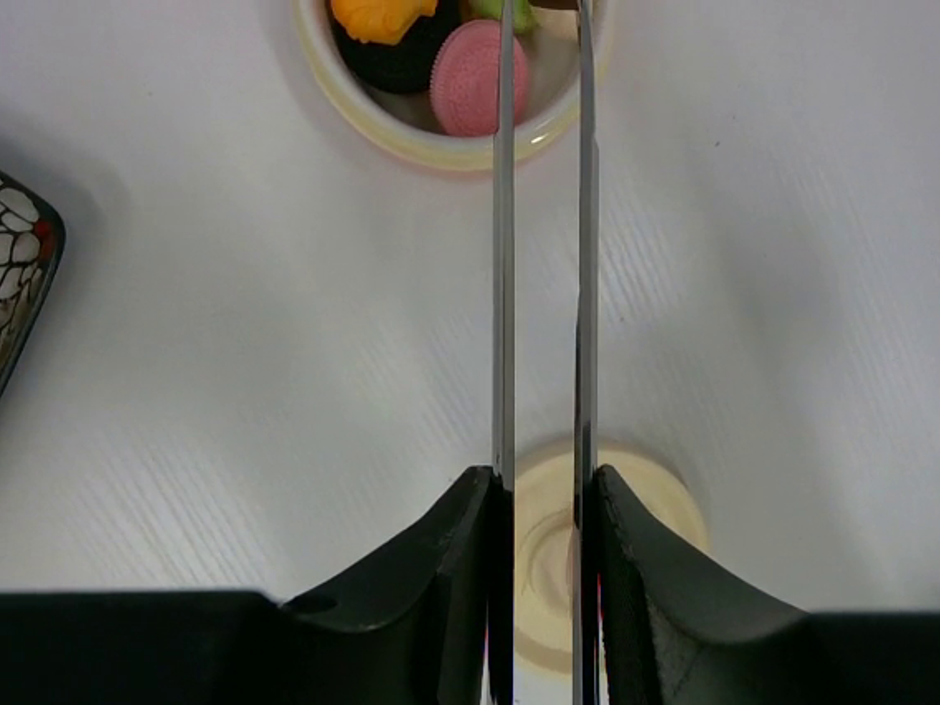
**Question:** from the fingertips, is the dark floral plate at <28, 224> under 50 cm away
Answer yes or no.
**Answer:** yes

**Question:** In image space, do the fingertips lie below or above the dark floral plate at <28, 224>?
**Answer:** below

